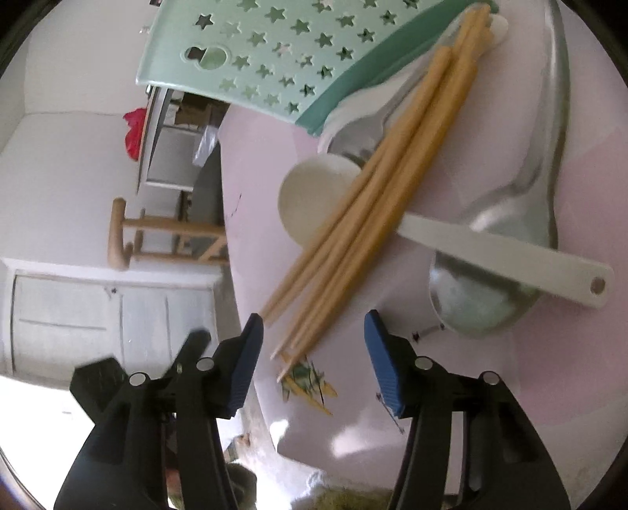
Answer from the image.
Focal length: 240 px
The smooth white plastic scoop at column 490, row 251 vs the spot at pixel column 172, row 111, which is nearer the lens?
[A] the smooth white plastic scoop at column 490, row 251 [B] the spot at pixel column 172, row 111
A
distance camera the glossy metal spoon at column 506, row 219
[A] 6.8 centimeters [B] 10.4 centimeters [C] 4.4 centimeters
A
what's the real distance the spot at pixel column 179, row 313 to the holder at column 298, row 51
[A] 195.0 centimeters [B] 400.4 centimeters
A
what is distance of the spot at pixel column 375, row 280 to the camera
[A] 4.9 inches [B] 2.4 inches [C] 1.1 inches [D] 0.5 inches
A
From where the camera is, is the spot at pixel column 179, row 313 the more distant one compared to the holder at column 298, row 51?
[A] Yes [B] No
A
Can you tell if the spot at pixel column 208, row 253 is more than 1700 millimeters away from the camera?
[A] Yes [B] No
B
